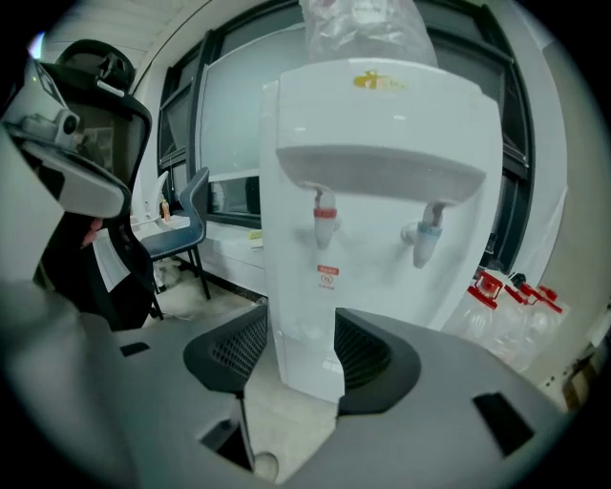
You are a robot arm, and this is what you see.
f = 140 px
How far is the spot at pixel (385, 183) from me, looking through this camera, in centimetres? ~15.3 cm
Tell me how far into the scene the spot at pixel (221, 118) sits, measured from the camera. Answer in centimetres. ~88.7 cm
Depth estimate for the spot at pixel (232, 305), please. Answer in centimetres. ~83.5 cm
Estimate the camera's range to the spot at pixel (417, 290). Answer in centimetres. ~17.5 cm
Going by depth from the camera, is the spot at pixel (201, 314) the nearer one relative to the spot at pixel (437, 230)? no
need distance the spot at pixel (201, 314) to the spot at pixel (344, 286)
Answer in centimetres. ~98.2 cm
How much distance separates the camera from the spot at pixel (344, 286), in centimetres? ~21.9 cm
